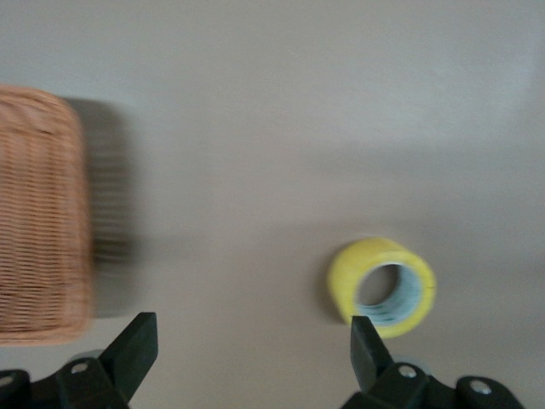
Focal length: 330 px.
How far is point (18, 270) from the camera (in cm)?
36.3
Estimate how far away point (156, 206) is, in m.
0.364
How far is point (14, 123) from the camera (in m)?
0.323
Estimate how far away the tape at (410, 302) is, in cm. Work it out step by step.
Real size: about 12.2 cm
Edge pixels: (331, 267), (431, 306)
Size in pixels = sqrt((431 - 331)^2 + (306 - 267)^2) = 107 px
Distance from the camera = focal length * real size / size in pixels = 330 * 12.2 / 107 = 37.6 cm
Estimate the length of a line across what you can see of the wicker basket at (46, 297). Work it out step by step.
Real size: about 23.9 cm
Edge pixels: (45, 93), (45, 343)
Size in pixels = 343 - 93 = 250 px
